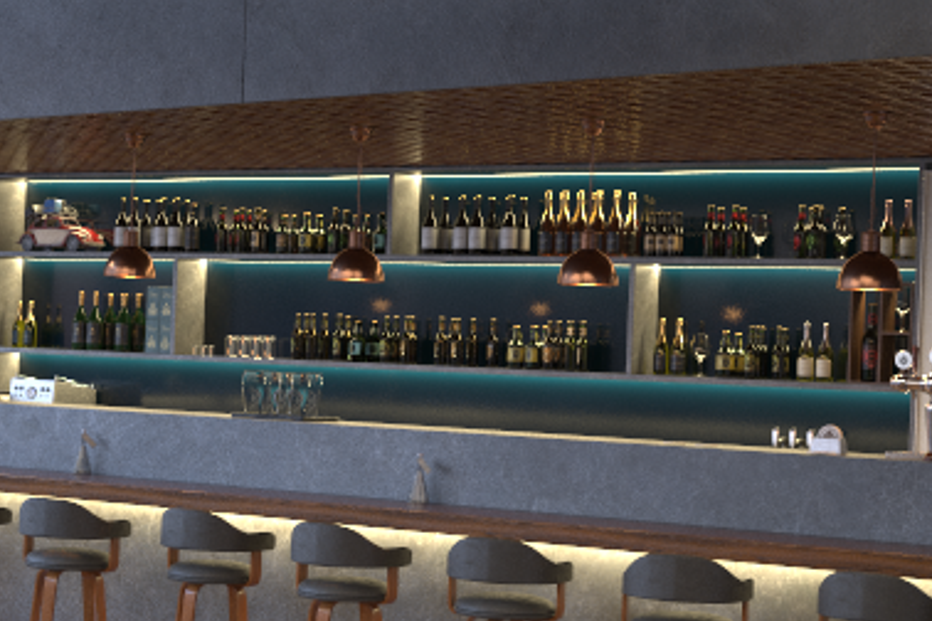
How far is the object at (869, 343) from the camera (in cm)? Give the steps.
Opposite edges: (872, 293), (869, 382)
Physical size ≈ 41.6 cm
Size in pixels = √((872 - 869)² + (382 - 293)²) = 89 px
Focal length ≈ 2190 px
Depth = focal length × physical size / size in pixels = 2190 × 41.6 / 89 = 1023.6 cm
